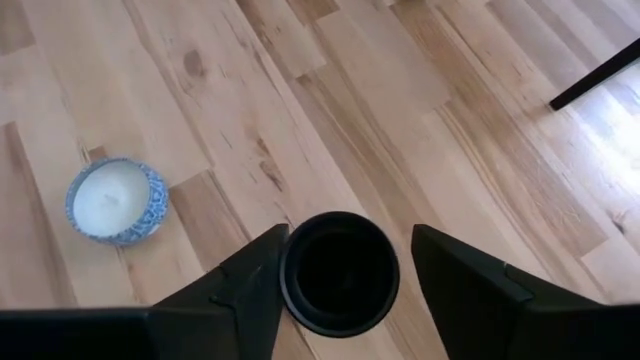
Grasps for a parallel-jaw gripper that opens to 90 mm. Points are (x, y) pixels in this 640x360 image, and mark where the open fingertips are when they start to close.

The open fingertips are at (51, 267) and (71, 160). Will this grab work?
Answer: No

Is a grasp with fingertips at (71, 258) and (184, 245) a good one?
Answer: No

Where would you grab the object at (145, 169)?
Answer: [[103, 257], [157, 159]]

